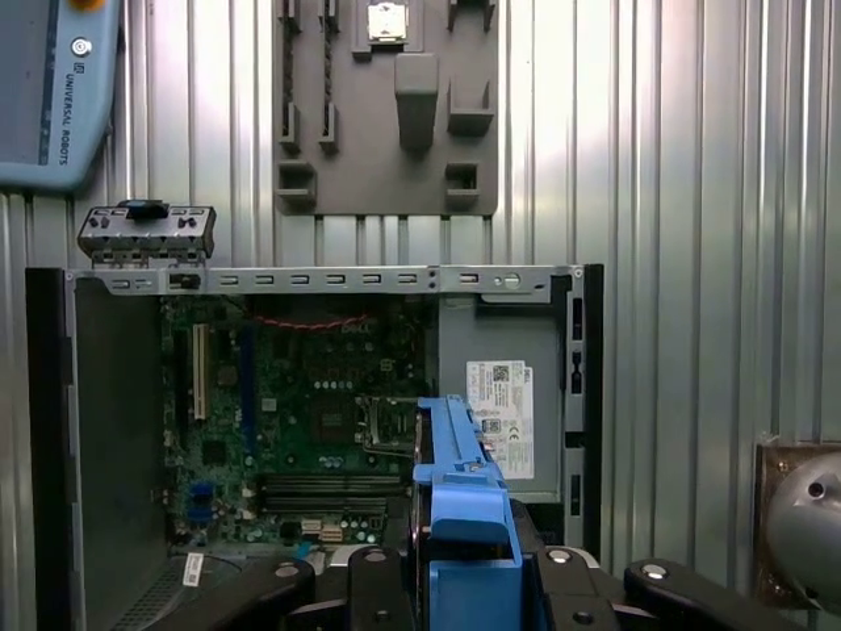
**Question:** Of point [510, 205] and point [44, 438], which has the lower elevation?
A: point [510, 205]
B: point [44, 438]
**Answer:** A: point [510, 205]

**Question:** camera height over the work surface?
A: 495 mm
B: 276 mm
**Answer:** A: 495 mm

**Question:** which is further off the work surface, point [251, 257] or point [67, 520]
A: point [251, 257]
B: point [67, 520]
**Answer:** B: point [67, 520]

